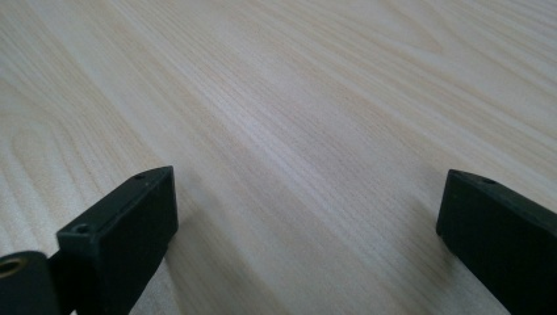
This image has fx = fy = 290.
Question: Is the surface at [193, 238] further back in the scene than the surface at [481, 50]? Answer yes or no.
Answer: no

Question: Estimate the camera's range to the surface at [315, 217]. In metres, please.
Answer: approx. 0.100 metres

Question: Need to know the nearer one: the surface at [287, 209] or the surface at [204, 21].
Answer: the surface at [287, 209]

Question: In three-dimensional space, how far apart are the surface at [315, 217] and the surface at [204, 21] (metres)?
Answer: approx. 0.115 metres

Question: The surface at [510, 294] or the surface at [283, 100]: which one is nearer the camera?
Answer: the surface at [510, 294]

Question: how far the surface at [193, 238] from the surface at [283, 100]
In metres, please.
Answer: approx. 0.066 metres

